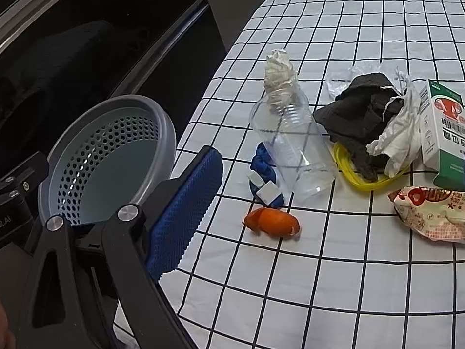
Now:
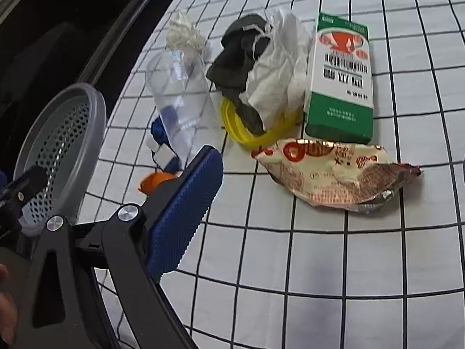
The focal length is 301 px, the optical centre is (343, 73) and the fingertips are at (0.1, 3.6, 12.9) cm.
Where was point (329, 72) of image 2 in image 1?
[446, 134]
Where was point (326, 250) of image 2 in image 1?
[440, 276]
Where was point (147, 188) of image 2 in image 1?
[252, 223]
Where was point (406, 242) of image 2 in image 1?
out of view
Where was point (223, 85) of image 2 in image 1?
[337, 131]
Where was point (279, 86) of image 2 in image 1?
[408, 142]
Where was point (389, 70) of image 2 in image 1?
out of view
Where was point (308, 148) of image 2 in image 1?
[428, 194]
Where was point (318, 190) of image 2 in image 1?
[433, 228]
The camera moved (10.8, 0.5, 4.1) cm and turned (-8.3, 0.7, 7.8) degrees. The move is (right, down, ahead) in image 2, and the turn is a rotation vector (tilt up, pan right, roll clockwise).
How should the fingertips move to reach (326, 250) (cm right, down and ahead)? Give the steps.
In image 1: (440, 276)
Lens distortion: too large to triangulate
Depth by eye ≈ 17.8 cm
Right of the camera ≈ -1.1 cm
Down from the camera ≈ 12.0 cm
From the fingertips = (right, down, depth) − fingertips = (-1.1, 12.0, 17.8) − (0.1, 3.6, 12.9) = (-1.2, 8.4, 4.9) cm
Is that point where the fingertips would close? no
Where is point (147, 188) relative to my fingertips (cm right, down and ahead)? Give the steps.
In image 1: (252, 223)
Lens distortion: too large to triangulate
Depth by eye ≈ 21.2 cm
Right of the camera ≈ -17.5 cm
Down from the camera ≈ 10.3 cm
From the fingertips = (right, down, depth) − fingertips = (-17.5, 10.3, 21.2) − (0.1, 3.6, 12.9) = (-17.6, 6.7, 8.3) cm
Is that point where the fingertips would close? no
